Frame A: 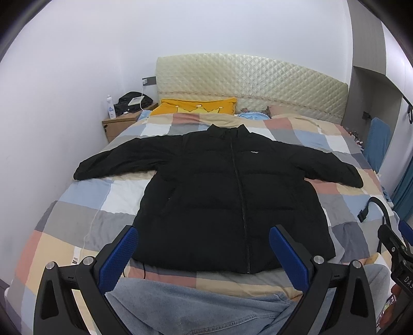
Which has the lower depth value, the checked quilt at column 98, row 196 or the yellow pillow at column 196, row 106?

Between the yellow pillow at column 196, row 106 and the checked quilt at column 98, row 196, the nearer to the camera turns out to be the checked quilt.

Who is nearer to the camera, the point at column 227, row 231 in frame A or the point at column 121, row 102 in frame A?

Between the point at column 121, row 102 in frame A and the point at column 227, row 231 in frame A, the nearer to the camera turns out to be the point at column 227, row 231 in frame A.

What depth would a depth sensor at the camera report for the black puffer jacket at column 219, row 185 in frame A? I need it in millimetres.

Along the camera's viewing axis, the black puffer jacket at column 219, row 185 in frame A is 490 millimetres out.

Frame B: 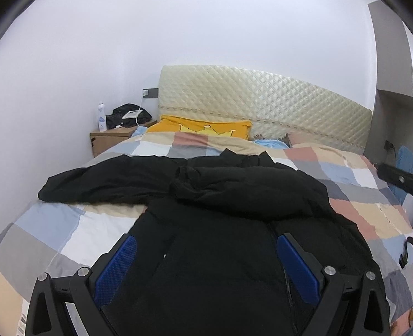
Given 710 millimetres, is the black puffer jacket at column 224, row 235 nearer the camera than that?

Yes.

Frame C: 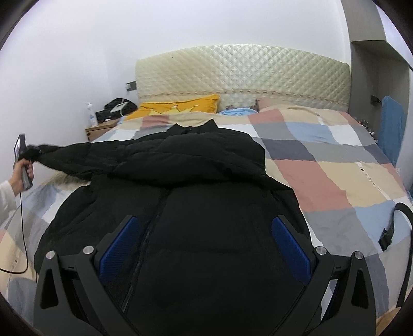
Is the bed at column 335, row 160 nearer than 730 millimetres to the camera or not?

Yes.

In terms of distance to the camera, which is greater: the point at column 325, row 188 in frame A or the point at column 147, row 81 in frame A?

Between the point at column 147, row 81 in frame A and the point at column 325, row 188 in frame A, the one that lies farther from the camera is the point at column 147, row 81 in frame A.

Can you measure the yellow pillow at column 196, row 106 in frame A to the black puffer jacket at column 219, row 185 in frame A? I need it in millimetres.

The Euclidean distance from the yellow pillow at column 196, row 106 in frame A to the black puffer jacket at column 219, row 185 in frame A measures 838 millimetres.

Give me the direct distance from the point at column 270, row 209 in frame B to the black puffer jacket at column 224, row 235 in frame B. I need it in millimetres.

Taking depth into account, the point at column 270, row 209 in frame B and the black puffer jacket at column 224, row 235 in frame B are 128 millimetres apart.

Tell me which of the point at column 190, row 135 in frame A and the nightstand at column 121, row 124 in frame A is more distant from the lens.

Between the nightstand at column 121, row 124 in frame A and the point at column 190, row 135 in frame A, the one that lies farther from the camera is the nightstand at column 121, row 124 in frame A.

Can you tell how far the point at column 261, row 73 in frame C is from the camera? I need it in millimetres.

The depth at the point at column 261, row 73 in frame C is 892 millimetres.

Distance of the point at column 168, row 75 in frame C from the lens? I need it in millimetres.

The point at column 168, row 75 in frame C appears at a camera distance of 1040 millimetres.

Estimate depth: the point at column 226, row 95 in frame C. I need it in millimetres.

The depth of the point at column 226, row 95 in frame C is 1037 millimetres.

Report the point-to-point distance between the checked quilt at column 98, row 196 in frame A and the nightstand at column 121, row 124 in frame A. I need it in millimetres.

The vector from the checked quilt at column 98, row 196 in frame A to the nightstand at column 121, row 124 in frame A has a length of 908 millimetres.

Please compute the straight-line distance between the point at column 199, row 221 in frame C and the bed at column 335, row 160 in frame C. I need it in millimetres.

The distance separating the point at column 199, row 221 in frame C and the bed at column 335, row 160 in frame C is roughly 569 millimetres.

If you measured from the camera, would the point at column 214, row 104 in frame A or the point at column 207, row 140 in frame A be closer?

Checking the point at column 214, row 104 in frame A against the point at column 207, row 140 in frame A, the one with less depth is the point at column 207, row 140 in frame A.

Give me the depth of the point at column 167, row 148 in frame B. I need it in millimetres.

The camera is separated from the point at column 167, row 148 in frame B by 813 millimetres.

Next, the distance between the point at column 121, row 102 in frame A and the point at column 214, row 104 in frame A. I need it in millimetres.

The direct distance between the point at column 121, row 102 in frame A and the point at column 214, row 104 in frame A works out to 976 millimetres.

